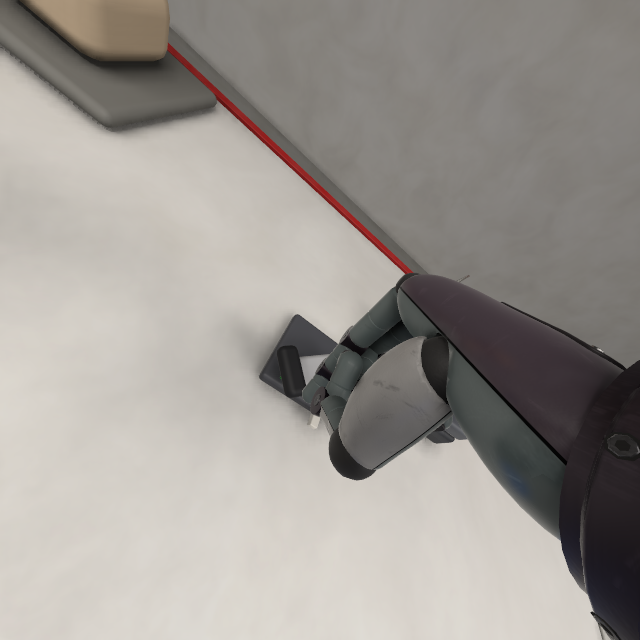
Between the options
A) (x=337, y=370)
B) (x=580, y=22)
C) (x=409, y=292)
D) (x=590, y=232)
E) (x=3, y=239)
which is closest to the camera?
(x=409, y=292)

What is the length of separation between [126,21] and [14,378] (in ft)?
2.16

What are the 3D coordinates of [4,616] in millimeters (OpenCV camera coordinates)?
(-273, 256, 213)

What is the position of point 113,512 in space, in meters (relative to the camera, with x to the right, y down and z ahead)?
(-0.229, 0.213, 0.273)

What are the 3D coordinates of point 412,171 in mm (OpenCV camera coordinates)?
(871, -1399, 2320)

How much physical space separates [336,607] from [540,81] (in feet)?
9.54

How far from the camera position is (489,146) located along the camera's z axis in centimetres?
203.1

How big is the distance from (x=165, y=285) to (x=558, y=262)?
11.062 feet

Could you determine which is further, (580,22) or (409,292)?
(580,22)

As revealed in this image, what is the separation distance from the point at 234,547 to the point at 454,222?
2.94m

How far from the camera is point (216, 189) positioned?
0.57 metres

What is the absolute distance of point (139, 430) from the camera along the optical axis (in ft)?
1.03

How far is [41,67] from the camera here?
1.405ft

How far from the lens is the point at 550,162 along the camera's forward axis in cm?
198.1

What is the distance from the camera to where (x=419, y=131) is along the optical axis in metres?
2.11

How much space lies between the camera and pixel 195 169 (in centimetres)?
56.2

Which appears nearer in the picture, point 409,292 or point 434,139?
point 409,292

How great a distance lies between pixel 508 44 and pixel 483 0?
0.995 feet

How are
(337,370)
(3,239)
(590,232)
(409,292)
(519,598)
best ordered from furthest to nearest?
(590,232) > (519,598) > (3,239) > (337,370) > (409,292)

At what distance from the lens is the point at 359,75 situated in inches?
78.24

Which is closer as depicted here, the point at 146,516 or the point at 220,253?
the point at 146,516

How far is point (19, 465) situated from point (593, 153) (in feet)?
10.54

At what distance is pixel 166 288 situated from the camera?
41.0 centimetres
